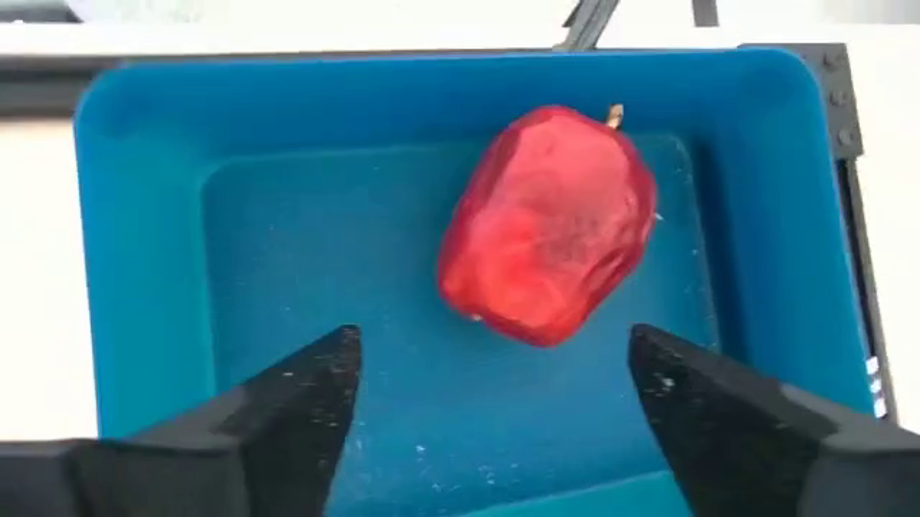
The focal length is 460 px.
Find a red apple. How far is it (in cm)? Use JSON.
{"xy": [546, 221], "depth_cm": 15.8}
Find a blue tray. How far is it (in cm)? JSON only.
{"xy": [160, 273], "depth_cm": 17.4}
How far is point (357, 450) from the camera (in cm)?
20.2
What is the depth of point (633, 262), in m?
0.164
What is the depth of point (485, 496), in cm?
20.7
